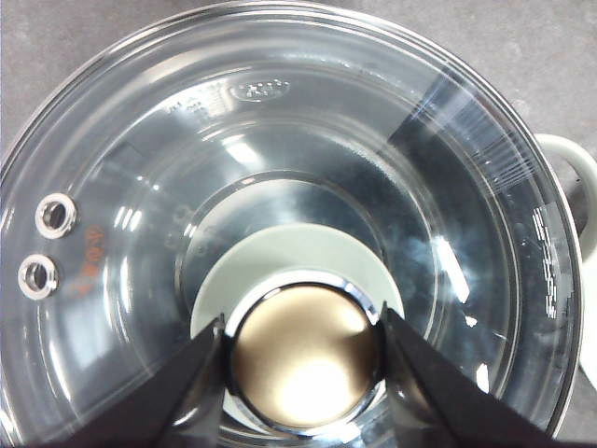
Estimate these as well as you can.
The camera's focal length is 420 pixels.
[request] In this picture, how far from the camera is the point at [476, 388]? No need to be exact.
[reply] The depth is 3 inches.
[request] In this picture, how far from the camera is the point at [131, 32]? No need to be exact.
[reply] The depth is 12 inches.
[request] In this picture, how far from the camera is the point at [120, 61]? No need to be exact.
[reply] The depth is 6 inches.
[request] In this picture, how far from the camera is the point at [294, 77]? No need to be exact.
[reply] The depth is 7 inches.
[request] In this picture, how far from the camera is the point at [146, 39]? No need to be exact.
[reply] The depth is 6 inches.
